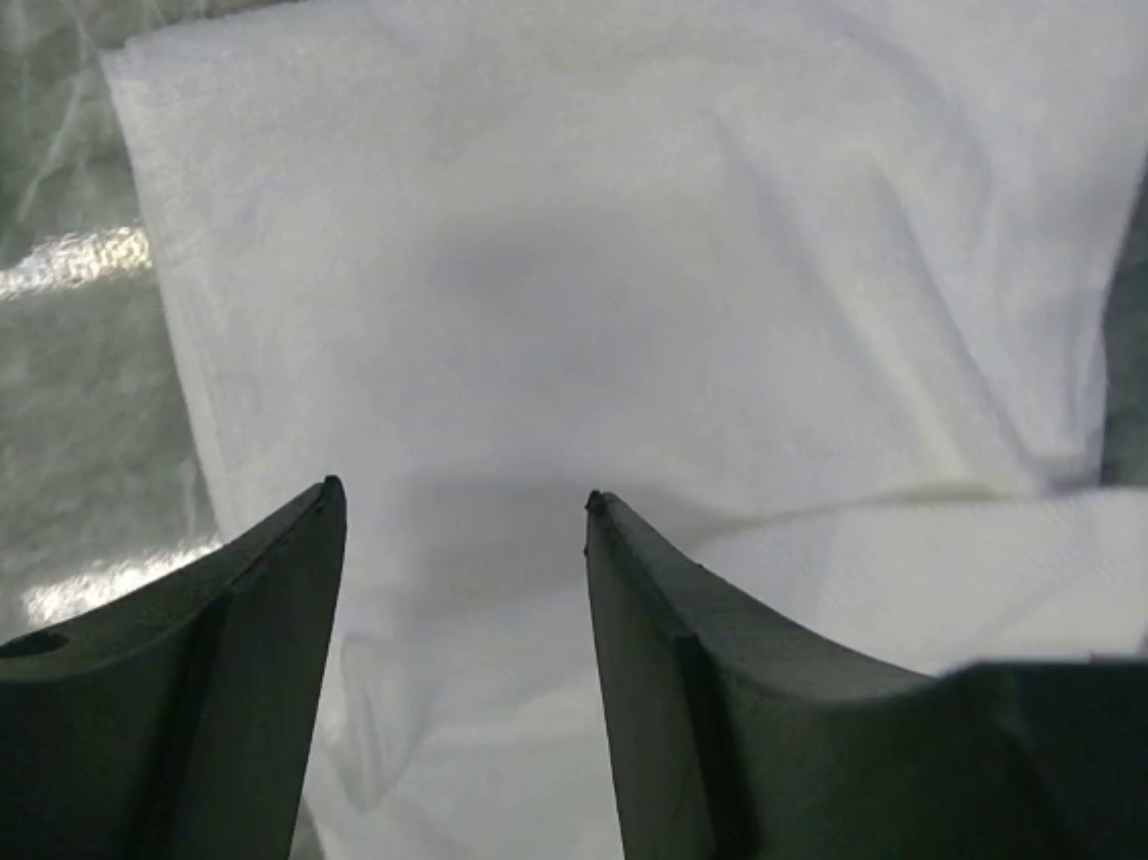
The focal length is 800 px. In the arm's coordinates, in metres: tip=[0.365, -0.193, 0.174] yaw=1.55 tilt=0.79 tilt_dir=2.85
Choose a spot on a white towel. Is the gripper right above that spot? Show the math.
White towel: pixel (731, 244)
Spot straight below the gripper: (378, 407)
Error right in the picture ~ 0.142 m
Error up in the picture ~ 0.063 m
Picture right, in the arm's axes = (cos(yaw), sin(yaw)) = (cos(1.55), sin(1.55)) = (0.021, 1.000)
Picture up, in the arm's axes = (-sin(yaw), cos(yaw)) = (-1.000, 0.021)
Move = error right * picture right + error up * picture up = 0.142 * (0.021, 1.000) + 0.063 * (-1.000, 0.021) = (-0.060, 0.143) m
Target = tip + move = (0.365, -0.193) + (-0.060, 0.143) = (0.305, -0.050) m
Distance to move = sqrt((-0.060)**2 + 0.143**2) = 0.155 m
Lined up (within 0.02 m)? 0.155 >= 0.02, so no
